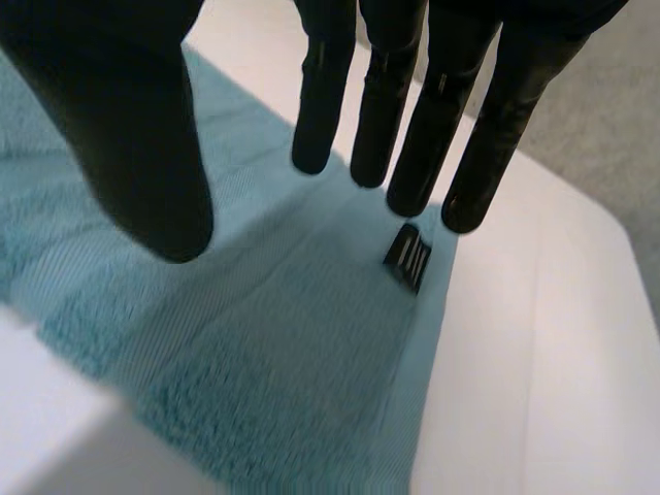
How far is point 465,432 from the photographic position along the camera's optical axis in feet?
0.629

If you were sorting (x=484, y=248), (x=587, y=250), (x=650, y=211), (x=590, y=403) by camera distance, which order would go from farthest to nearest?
(x=650, y=211)
(x=587, y=250)
(x=484, y=248)
(x=590, y=403)

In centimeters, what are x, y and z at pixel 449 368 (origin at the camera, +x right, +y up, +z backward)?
(6.5, -6.6, -21.4)

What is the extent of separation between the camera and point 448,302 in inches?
9.84

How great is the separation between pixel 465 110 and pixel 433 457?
19.46 inches

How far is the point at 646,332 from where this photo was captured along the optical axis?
34.3 centimetres

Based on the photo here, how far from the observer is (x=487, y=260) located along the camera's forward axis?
303 millimetres

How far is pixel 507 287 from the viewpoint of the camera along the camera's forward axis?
0.955 feet

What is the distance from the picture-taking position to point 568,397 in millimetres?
240

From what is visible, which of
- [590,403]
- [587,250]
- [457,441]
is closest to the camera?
[457,441]

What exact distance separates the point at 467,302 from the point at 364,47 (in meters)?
0.448

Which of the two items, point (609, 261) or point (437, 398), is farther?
point (609, 261)

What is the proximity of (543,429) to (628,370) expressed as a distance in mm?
126

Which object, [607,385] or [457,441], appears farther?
[607,385]

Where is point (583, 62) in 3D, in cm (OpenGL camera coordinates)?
(30.7, 21.7, -48.0)

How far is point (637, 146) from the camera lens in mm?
496

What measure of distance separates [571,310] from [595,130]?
31.6cm

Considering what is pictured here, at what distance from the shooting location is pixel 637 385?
281 mm

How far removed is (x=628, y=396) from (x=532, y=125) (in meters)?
0.380

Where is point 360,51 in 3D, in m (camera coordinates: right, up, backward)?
(0.047, 0.268, -0.562)

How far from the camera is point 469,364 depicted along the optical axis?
0.729 feet

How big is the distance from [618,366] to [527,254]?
10.3cm

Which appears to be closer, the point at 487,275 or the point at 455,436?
the point at 455,436
